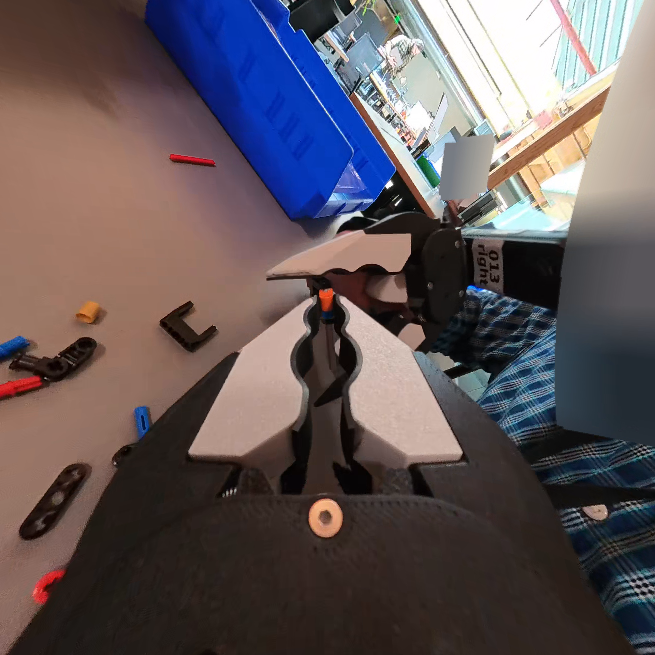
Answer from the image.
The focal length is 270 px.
Tell me: the point at (295, 4) or the point at (366, 353), which is nearer the camera?
=> The point at (366, 353).
What's the distance between the point at (147, 29) and the point at (524, 21)? Roughly is fine. Spell it out.
=> Six hundred thirty-three centimetres.
What distance separates the point at (295, 4) from the point at (203, 36)? Roughly is fine. Spell it out.
=> Two hundred centimetres.
please estimate depth for the point at (524, 21)
Roughly is fine. Spell it out.
=> Four hundred centimetres.
Is distance camera to the point at (203, 36) smaller than 20 centimetres?
=> No.
camera to the point at (370, 187) distance pls
Roughly is fine. Spell it out.
=> Forty-six centimetres.
